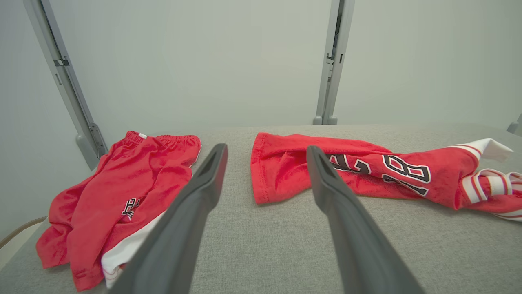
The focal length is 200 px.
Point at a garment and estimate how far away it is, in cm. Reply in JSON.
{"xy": [106, 207], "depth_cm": 24.0}
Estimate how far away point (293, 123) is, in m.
0.901
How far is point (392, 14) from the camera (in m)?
0.708
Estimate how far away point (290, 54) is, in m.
0.764
